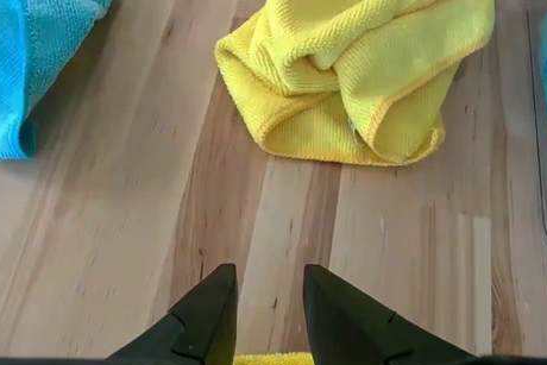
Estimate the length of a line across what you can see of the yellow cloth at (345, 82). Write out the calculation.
Real span ≈ 13.7 cm
Edge pixels: (226, 82), (451, 82)
Span in pixels = 451 - 226 = 225 px
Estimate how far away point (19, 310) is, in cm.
20.0
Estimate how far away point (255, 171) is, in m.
0.228
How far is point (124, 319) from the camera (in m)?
0.199
